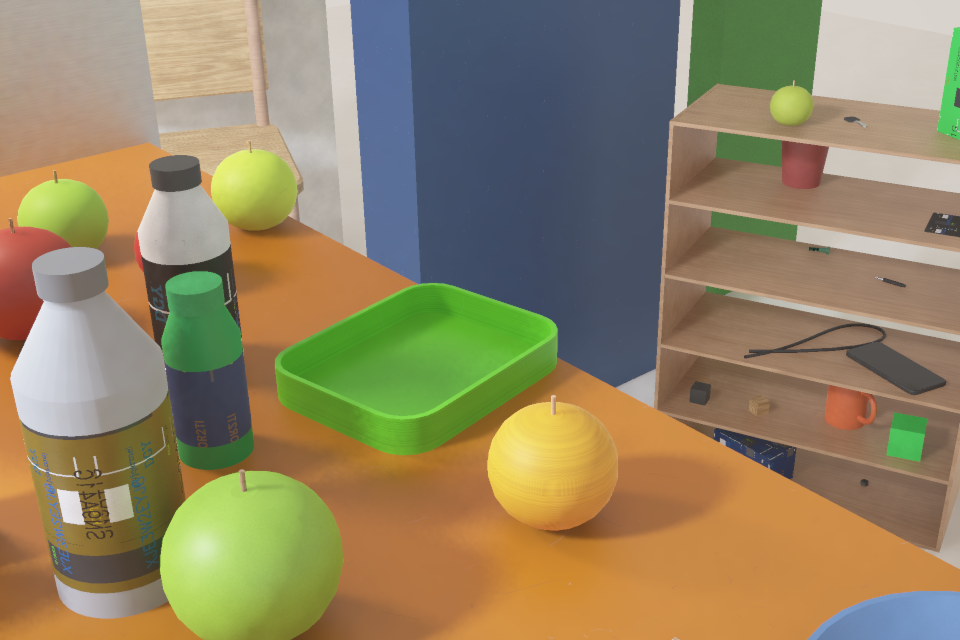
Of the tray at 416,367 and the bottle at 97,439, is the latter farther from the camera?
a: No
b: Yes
a: No
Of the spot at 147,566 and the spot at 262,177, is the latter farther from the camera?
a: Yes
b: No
a: Yes
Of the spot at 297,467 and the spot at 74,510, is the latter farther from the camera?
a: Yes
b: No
b: No
